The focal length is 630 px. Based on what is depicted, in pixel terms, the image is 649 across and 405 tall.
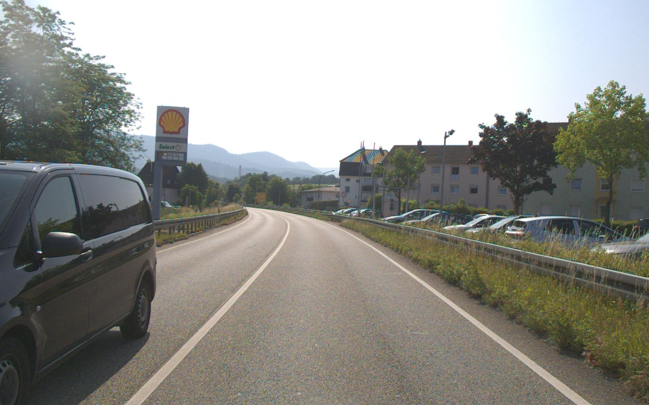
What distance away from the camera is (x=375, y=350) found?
6.78 meters

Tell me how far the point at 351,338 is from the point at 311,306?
7.85 ft

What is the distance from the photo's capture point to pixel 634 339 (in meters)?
5.79

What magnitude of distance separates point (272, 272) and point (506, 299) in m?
6.48

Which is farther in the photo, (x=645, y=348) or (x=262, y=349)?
(x=262, y=349)

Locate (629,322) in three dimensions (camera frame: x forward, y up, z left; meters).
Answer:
(6.62, -1.22, -3.25)

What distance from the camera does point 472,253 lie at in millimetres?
12307

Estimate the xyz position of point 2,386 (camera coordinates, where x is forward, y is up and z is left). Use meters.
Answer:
(4.48, -1.23, 2.25)

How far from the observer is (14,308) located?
15.3 ft

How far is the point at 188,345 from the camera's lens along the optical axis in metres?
6.90

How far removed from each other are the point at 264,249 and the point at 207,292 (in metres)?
11.3

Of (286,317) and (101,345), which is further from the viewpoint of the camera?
(286,317)

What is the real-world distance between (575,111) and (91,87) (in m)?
48.0

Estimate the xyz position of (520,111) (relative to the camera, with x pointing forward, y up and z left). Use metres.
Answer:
(51.20, 7.09, -16.06)

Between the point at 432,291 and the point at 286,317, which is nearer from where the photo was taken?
the point at 286,317

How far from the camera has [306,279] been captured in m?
13.3

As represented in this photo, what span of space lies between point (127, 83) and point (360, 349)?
71436 mm

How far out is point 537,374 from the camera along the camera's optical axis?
6.04 metres

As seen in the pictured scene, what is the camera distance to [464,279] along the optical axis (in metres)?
11.4

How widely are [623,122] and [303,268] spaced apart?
107 feet

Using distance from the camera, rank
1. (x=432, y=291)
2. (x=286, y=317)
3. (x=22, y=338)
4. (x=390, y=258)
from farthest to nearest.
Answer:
(x=390, y=258), (x=432, y=291), (x=286, y=317), (x=22, y=338)

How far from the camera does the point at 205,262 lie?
17.1 m

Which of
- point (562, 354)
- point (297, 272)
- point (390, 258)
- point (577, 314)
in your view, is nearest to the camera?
point (562, 354)
